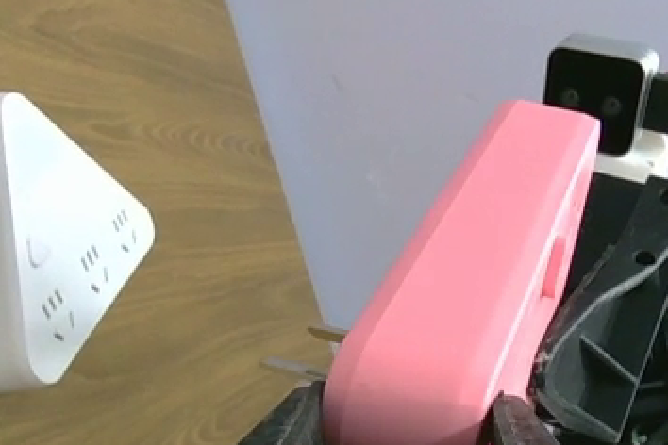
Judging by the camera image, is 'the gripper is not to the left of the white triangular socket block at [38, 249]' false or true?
true

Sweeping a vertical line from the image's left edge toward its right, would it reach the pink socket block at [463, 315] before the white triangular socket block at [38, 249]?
no

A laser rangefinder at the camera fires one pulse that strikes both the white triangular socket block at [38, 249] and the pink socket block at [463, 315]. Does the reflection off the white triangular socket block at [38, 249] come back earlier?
no

